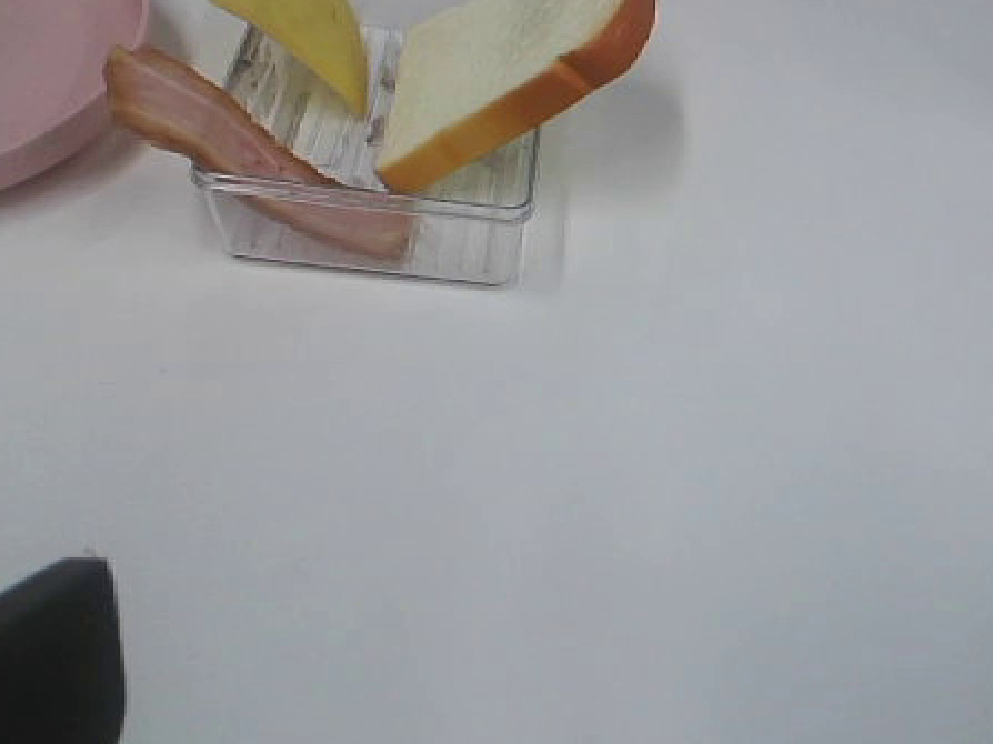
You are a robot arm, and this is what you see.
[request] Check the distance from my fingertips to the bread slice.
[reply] about 36.8cm
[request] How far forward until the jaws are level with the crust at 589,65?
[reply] about 33.8cm
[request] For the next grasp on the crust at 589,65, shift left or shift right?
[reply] right
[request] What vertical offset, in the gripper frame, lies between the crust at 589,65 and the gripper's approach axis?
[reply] 2.5cm up
